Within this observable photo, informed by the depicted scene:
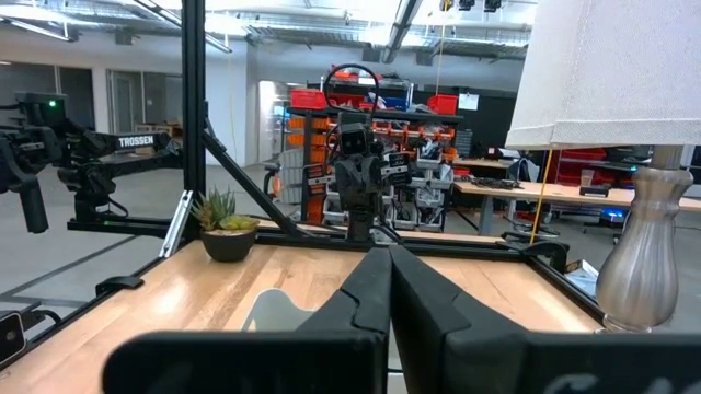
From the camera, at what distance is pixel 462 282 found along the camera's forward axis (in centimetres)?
64.5

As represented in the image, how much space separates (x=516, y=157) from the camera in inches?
140.48

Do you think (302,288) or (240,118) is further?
(240,118)

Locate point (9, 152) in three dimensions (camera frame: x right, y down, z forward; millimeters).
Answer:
(-505, -68, 515)

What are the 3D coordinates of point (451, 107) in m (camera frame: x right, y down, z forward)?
(0.685, -0.638, 2.480)

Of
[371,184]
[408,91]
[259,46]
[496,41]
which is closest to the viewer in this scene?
[371,184]

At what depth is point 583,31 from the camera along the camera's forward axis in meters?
0.247

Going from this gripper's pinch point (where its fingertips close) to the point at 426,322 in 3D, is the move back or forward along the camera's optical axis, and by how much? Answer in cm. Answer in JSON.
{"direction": "back", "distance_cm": 4.3}

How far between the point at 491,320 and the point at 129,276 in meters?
0.634

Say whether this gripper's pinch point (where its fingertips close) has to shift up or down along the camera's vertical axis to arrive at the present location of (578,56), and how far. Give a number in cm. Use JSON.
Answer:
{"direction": "up", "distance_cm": 11.9}

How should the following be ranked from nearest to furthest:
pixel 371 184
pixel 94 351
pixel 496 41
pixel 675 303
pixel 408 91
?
pixel 675 303 < pixel 94 351 < pixel 371 184 < pixel 408 91 < pixel 496 41

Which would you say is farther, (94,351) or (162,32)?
(162,32)

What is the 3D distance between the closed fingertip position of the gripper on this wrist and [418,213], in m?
2.264

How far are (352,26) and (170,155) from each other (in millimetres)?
4418

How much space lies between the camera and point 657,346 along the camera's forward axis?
0.112 ft

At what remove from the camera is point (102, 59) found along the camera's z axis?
4.862 m

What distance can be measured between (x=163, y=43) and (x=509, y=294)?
18.612 feet

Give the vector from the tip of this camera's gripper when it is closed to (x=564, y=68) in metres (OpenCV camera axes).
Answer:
(0.143, -0.114, 0.148)

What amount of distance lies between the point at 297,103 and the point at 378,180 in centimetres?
221.0

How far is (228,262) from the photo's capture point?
25.89 inches

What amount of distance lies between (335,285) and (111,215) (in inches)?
22.30

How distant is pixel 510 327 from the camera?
0.188ft

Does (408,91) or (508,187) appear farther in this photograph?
(408,91)

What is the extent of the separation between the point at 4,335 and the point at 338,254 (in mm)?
500

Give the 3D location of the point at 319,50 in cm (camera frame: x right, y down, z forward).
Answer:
(-48.6, -207.7, 496.3)

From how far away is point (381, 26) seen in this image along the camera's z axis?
15.207ft

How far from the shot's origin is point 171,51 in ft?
16.115
